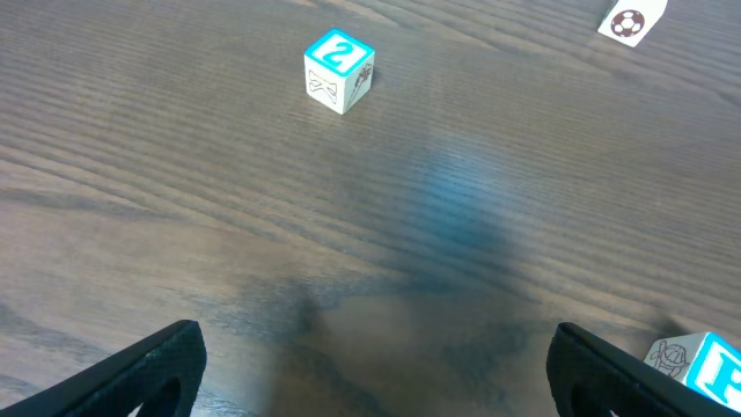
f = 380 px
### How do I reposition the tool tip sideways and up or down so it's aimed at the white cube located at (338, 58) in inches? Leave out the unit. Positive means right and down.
(-0.7, -2.2)

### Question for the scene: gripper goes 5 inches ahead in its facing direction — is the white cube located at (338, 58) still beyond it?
yes

